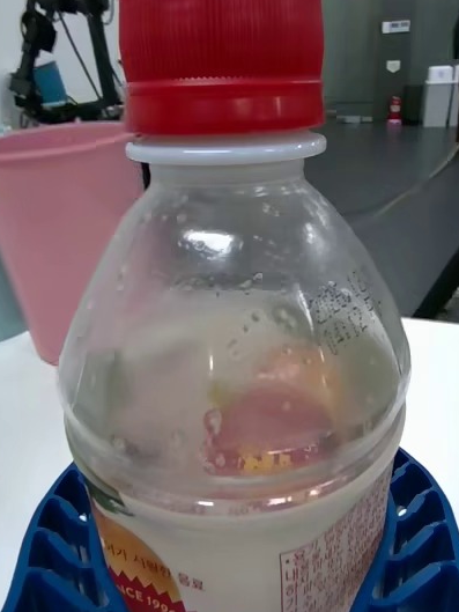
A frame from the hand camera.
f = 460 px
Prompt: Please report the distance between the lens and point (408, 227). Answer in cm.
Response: It's about 285 cm away.

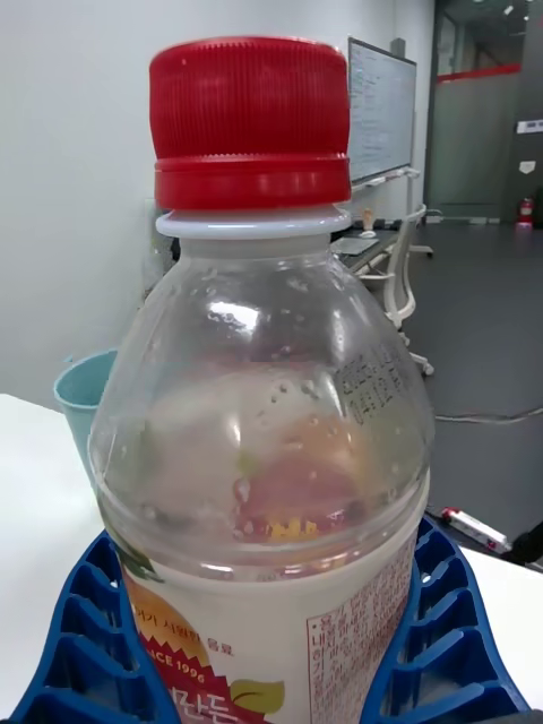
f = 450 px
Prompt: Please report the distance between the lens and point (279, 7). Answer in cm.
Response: It's about 263 cm away.

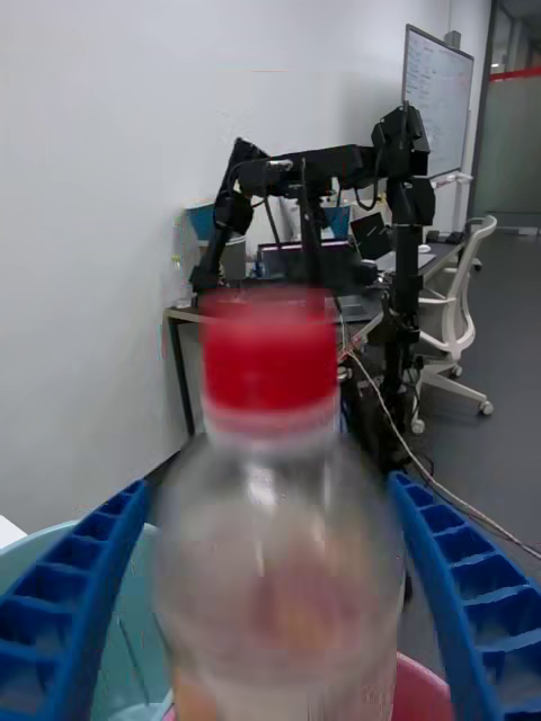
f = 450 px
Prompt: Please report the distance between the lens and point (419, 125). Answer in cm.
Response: It's about 54 cm away.

